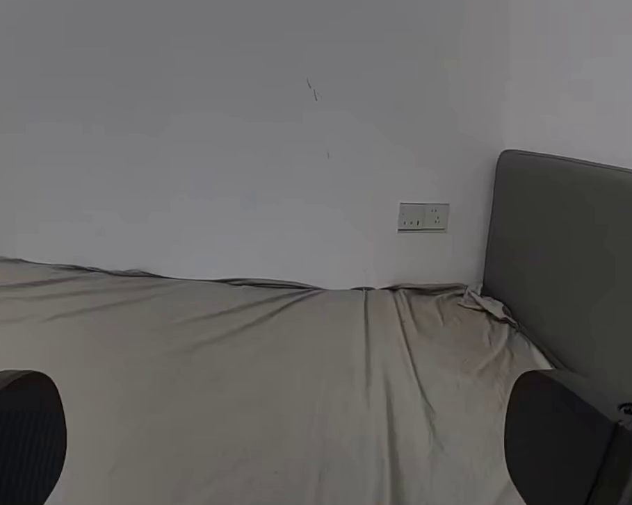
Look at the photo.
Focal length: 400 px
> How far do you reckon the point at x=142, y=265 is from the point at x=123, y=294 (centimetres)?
Looks like 17 centimetres.
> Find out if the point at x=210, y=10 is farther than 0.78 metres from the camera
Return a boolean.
true
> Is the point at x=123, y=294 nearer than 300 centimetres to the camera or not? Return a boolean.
true
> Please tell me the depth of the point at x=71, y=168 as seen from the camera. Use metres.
Looks like 1.17 metres.
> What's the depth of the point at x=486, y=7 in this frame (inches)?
The depth is 43 inches.
